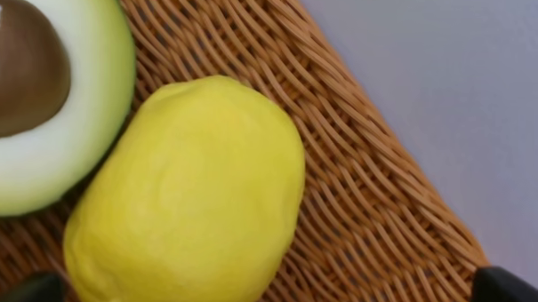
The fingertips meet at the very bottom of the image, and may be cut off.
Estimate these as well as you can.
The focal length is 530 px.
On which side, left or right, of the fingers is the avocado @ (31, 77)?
Left

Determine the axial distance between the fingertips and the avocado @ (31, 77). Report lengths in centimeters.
Approximately 3.3 cm

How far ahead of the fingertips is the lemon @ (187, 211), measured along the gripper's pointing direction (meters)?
Approximately 0.020 m

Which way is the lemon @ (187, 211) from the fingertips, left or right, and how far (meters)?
Left: 0.021 m

